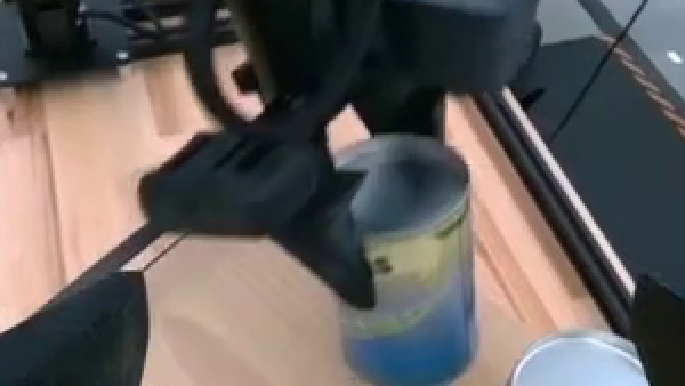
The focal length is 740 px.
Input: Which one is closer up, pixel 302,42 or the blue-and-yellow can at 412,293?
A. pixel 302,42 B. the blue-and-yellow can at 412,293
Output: A.
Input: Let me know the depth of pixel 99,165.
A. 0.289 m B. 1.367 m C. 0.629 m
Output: C.
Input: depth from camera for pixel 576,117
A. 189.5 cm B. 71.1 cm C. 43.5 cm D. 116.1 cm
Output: A.
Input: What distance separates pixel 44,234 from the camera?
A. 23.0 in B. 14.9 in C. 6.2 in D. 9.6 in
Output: A.
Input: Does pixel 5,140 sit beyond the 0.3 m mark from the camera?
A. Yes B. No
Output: A.
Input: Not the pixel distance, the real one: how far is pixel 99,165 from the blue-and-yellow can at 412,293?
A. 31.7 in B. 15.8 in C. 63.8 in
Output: B.
